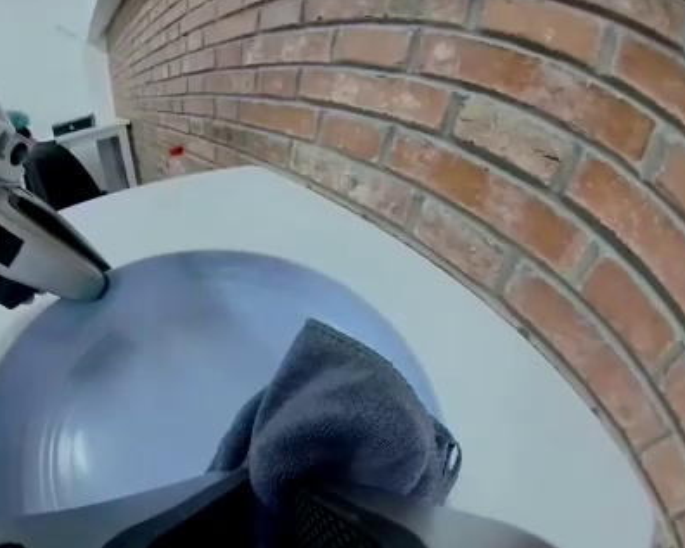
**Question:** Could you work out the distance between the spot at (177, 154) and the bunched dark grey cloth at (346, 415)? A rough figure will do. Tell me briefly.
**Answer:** 683 millimeters

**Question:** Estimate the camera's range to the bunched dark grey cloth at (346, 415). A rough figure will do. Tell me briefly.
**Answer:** Its depth is about 90 millimeters.

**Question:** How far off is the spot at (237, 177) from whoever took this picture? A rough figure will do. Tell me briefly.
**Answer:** The depth is 440 millimeters.

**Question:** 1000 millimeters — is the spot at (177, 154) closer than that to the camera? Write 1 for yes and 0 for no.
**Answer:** 1

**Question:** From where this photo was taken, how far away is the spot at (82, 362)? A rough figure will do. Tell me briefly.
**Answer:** Looks like 107 millimeters.

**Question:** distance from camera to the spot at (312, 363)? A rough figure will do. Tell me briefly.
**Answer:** I'd say 107 millimeters.

